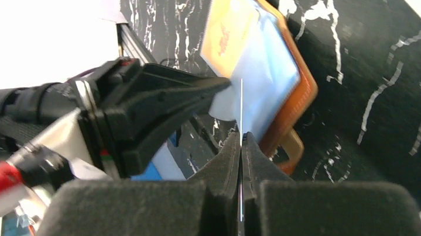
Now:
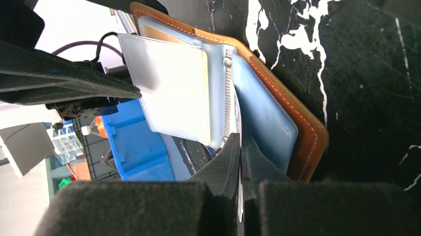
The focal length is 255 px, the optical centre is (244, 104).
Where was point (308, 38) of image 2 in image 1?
[325, 6]
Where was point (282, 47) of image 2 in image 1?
[306, 20]
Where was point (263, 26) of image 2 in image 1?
[292, 11]
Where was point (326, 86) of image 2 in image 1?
[338, 34]
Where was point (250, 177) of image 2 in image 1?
on the gripper
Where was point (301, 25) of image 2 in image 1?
[320, 0]
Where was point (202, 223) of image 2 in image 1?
on the gripper
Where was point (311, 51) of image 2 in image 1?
[328, 15]
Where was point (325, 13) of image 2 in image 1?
out of view
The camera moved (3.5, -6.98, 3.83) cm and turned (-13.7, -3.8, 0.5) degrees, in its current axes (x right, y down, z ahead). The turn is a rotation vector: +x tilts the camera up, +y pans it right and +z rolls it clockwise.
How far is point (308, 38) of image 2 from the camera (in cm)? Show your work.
Match in image 1: (325, 6)
Lens distortion: small
Corrected for the turn = (325, 6) rotated by (13.7, 3.8, -0.5) degrees = (356, -78)
Parallax in y = -78 − 38 = -116 px
Pixels from centre = -78 − 104 = -182 px
Depth = (focal length × move down − pixels from centre × move ahead) / parallax = (255 × (-6.98) − (-182) × 3.83) / (-116) = (-1779.9 − (-697.06)) / (-116) = -1082.84 / (-116) = 9.3 cm
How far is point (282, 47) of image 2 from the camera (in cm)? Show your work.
Match in image 1: (306, 20)
Lens distortion: small
Corrected for the turn = (306, 20) rotated by (13.7, 3.8, -0.5) degrees = (332, -58)
Parallax in y = -58 − 47 = -105 px
Pixels from centre = -58 − 104 = -162 px
Depth = (focal length × move down − pixels from centre × move ahead) / parallax = (255 × (-6.98) − (-162) × 3.83) / (-105) = (-1779.9 − (-620.46)) / (-105) = -1159.44 / (-105) = 11.0 cm
